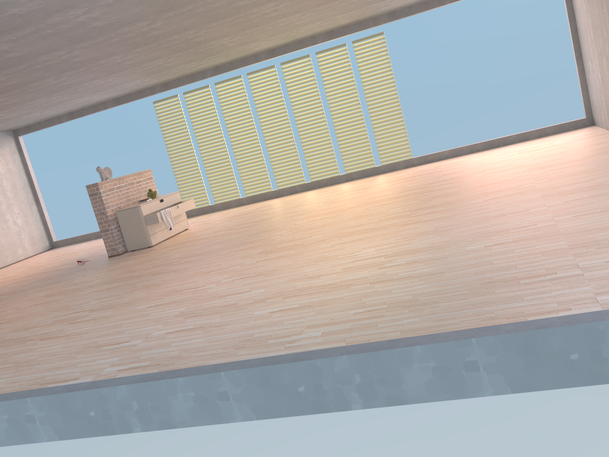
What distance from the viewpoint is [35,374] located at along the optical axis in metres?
3.72

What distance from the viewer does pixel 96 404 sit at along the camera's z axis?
2.76 metres

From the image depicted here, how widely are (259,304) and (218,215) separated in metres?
6.50

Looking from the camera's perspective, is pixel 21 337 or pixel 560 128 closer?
pixel 21 337

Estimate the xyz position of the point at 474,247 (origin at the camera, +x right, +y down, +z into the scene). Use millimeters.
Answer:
(1135, 125, 3943)

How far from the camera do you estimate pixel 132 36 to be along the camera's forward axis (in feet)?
21.2

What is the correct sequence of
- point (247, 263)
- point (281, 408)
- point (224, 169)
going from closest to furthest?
point (281, 408) < point (247, 263) < point (224, 169)

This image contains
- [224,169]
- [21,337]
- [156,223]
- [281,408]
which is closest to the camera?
[281,408]

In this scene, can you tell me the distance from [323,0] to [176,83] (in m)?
4.31

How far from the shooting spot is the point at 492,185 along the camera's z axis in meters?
6.12

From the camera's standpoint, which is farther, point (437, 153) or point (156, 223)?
point (437, 153)

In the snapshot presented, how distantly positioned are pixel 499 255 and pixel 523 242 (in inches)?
9.8

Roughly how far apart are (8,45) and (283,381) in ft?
15.5

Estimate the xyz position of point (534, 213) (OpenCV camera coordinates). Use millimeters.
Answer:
(1725, -110, 4416)

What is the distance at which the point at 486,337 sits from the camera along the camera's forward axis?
217cm

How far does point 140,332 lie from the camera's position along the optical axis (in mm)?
4046

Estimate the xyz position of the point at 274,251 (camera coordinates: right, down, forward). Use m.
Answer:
(-0.29, 0.22, 5.66)

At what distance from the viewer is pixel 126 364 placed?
11.2 ft

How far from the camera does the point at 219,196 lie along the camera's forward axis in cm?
1095

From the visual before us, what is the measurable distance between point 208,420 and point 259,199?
8.24 meters

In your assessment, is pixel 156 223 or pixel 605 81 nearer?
pixel 605 81

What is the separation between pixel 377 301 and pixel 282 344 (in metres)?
0.63

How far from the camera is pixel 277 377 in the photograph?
2.45 metres
